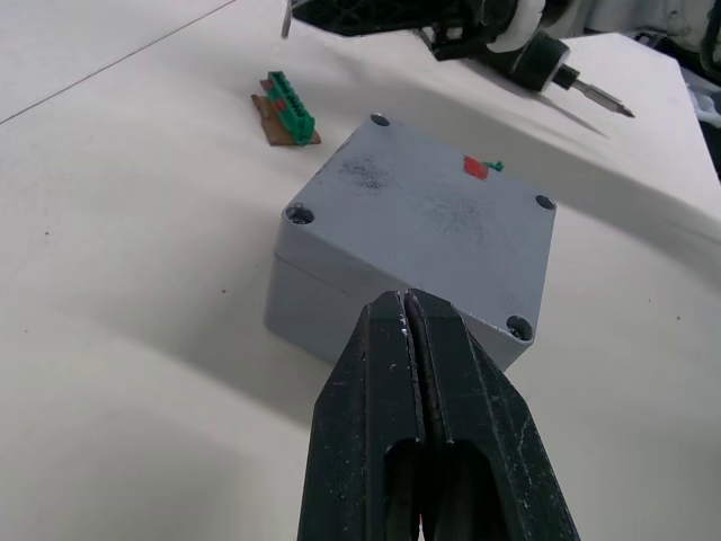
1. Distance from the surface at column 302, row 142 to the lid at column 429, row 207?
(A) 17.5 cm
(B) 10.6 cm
(B) 10.6 cm
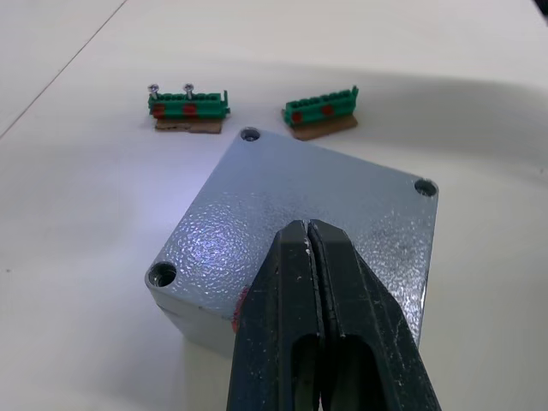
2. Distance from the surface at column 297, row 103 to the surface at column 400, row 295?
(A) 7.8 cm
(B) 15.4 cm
(B) 15.4 cm
